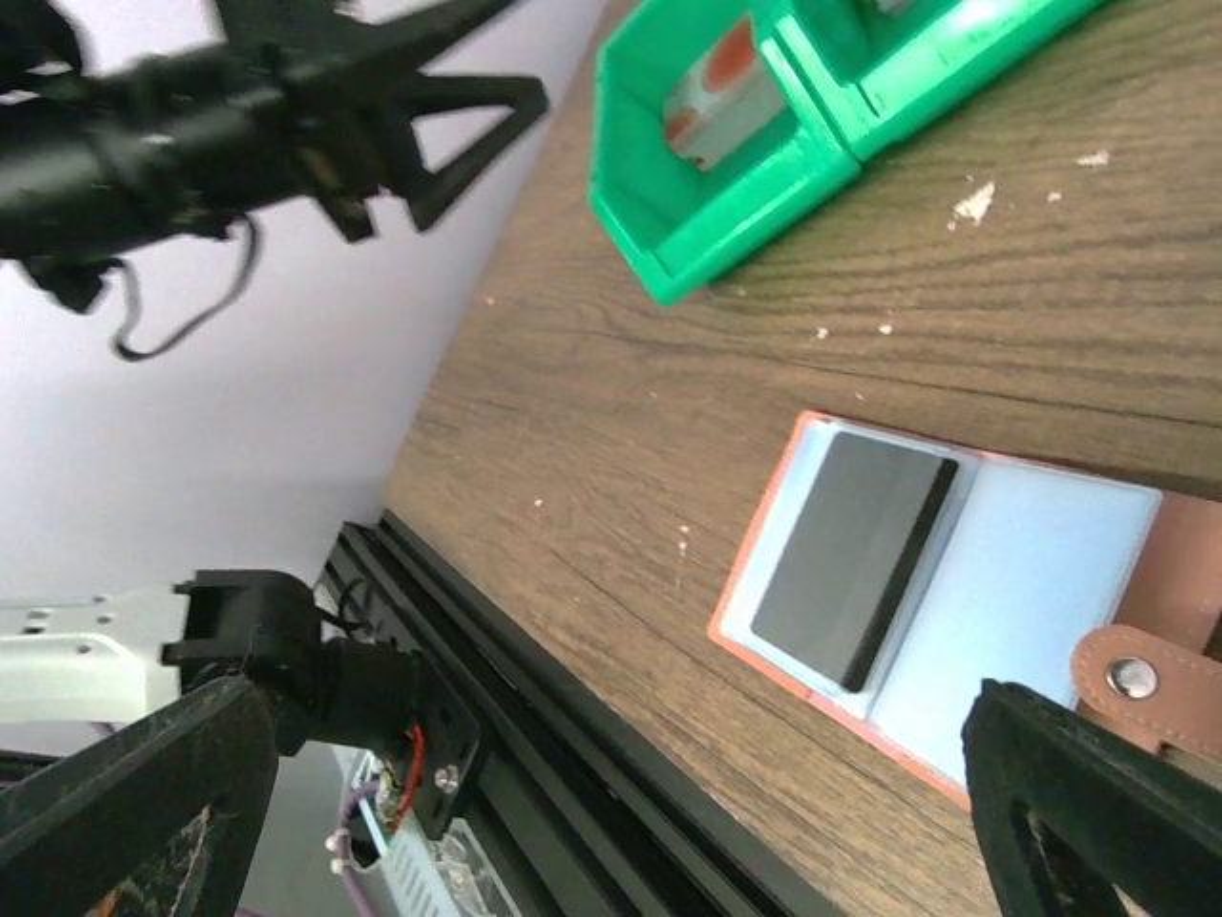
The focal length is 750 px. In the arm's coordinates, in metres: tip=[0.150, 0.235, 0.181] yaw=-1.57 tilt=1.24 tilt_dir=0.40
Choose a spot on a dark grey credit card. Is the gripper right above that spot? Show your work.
Dark grey credit card: pixel (854, 558)
Spot straight below the gripper: (1131, 859)
Offset right in the picture: about -0.050 m
Offset up in the picture: about 0.099 m
Picture right, in the arm's axes = (cos(yaw), sin(yaw)) = (cos(-1.57), sin(-1.57)) = (0.001, -1.000)
Picture up, in the arm's axes = (-sin(yaw), cos(yaw)) = (1.000, 0.001)
Move = offset right * picture right + offset up * picture up = -0.050 * (0.001, -1.000) + 0.099 * (1.000, 0.001) = (0.099, 0.050) m
Target = tip + move = (0.150, 0.235) + (0.099, 0.050) = (0.249, 0.285) m
Length of the move = sqrt(0.099^2 + 0.050^2) = 0.111 m
Lined up (within 0.02 m)? 0.111 >= 0.02, so no
